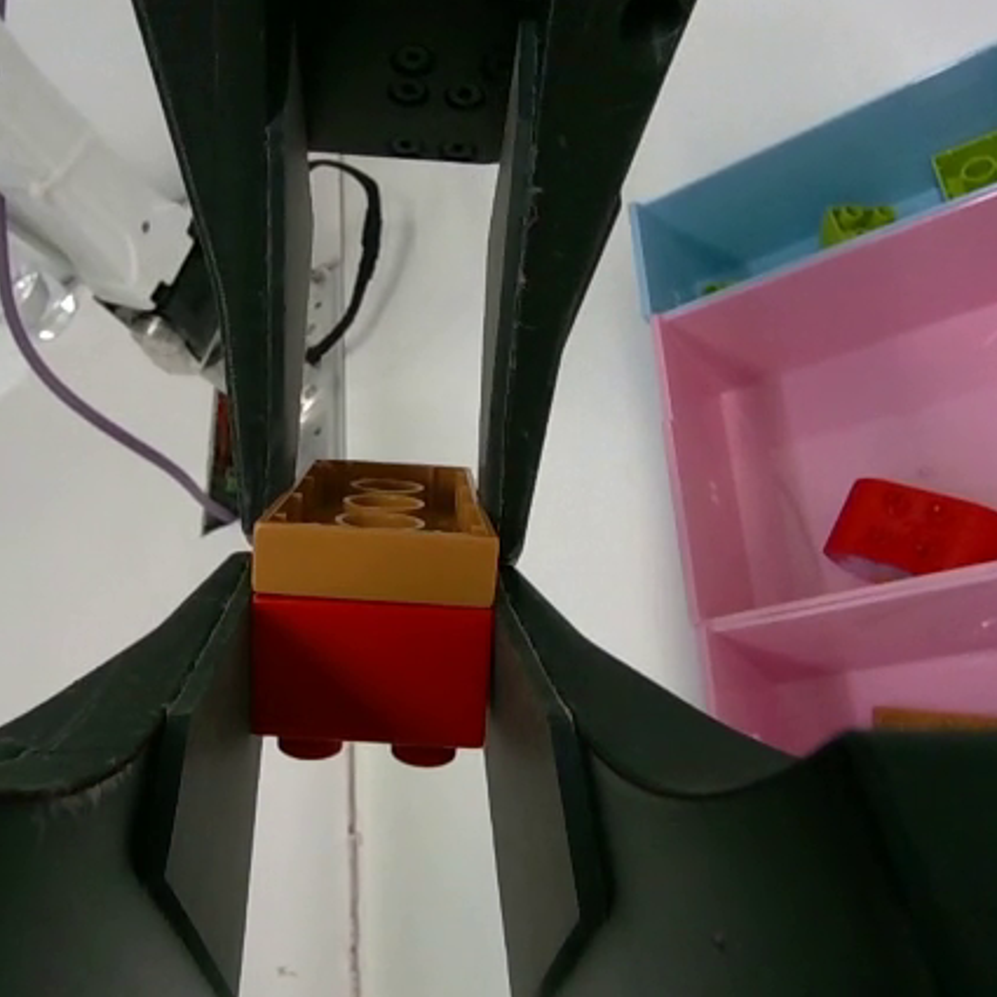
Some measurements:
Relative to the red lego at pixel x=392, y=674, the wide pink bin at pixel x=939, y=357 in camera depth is farther.
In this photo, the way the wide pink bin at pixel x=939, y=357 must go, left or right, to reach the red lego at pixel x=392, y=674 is left.
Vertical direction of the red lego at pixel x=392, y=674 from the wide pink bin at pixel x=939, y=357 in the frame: down
